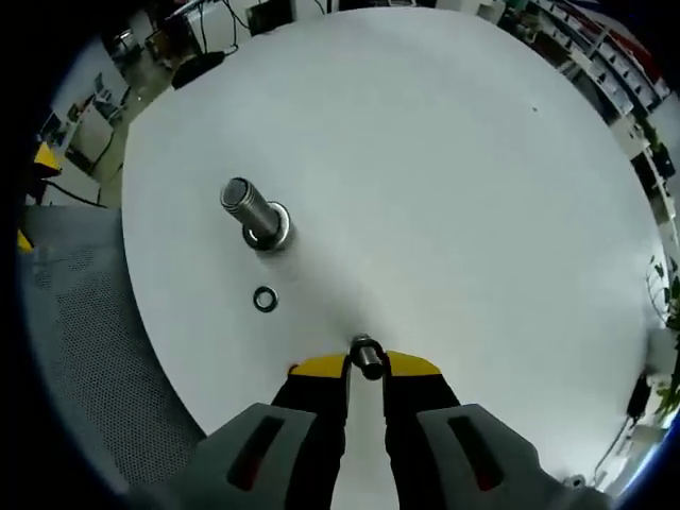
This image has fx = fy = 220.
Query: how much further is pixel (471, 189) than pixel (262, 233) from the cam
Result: Roughly 4.4 centimetres
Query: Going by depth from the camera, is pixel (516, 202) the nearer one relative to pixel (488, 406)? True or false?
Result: False
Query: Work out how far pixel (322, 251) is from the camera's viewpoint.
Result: Roughly 15.9 centimetres
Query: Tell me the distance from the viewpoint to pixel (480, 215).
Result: Roughly 17.0 centimetres
